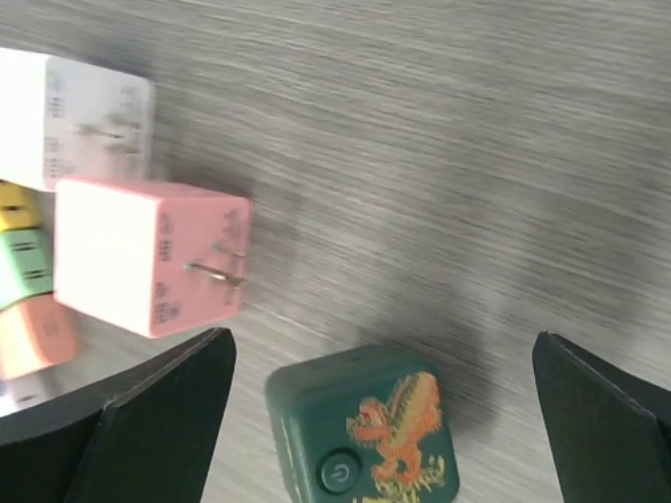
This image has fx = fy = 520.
Question: Suppose the planner mirrors the frame horizontally. Which side, right or left, holds the white charger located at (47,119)?
Answer: right

Question: In a swap of the white charger and the dark green plug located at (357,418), is the dark green plug's trip across the image toward the right or left?
Answer: left

Question: Does a band rising from the image's bottom edge touch the dark green plug before it touches the white charger?
Answer: yes

